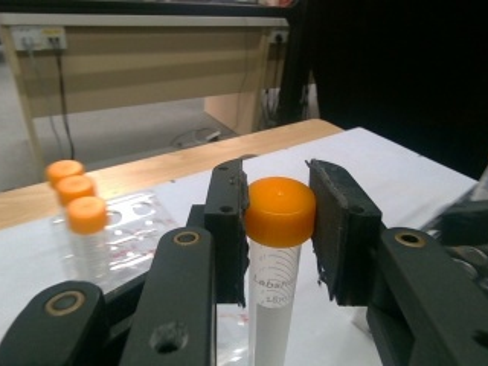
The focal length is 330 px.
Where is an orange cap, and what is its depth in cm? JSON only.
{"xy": [279, 215], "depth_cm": 9.1}
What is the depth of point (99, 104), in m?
1.449
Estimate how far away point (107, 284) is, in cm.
20.1
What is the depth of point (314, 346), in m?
0.252
